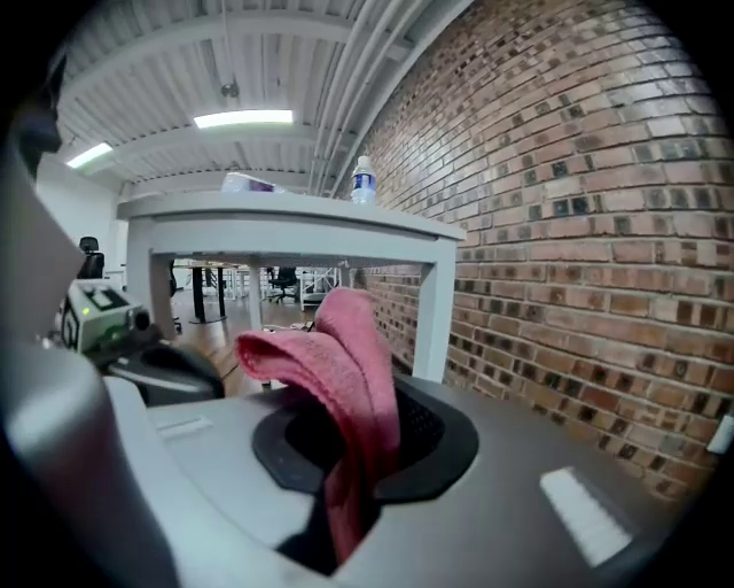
- How far into the scene is the spot at (439, 241), counting from the camera?
- 12.2 inches
- I want to know how far the spot at (338, 138) is from the camera.
- 76.8 inches
- Checking: how far is the spot at (423, 142) from my camera right now?
- 32.4 inches
- Is it more than 20 inches from the camera to the spot at (452, 384)? Yes or no?
- yes
